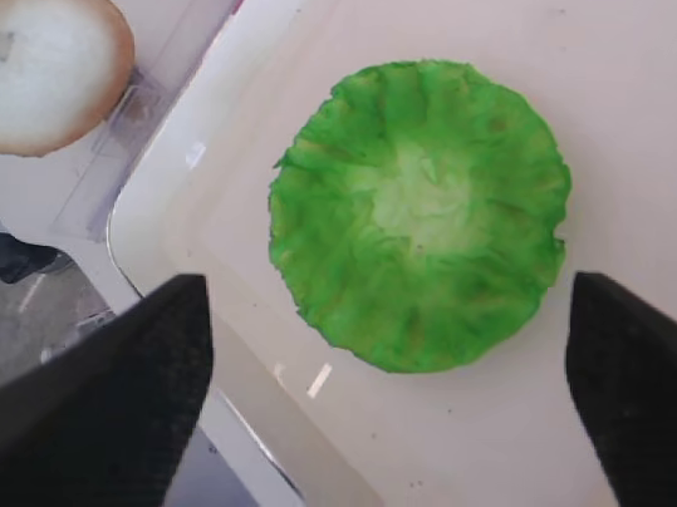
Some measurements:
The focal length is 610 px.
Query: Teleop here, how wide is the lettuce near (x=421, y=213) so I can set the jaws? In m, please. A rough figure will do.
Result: ~0.12 m
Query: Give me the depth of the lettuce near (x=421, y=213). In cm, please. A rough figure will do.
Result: ~23 cm
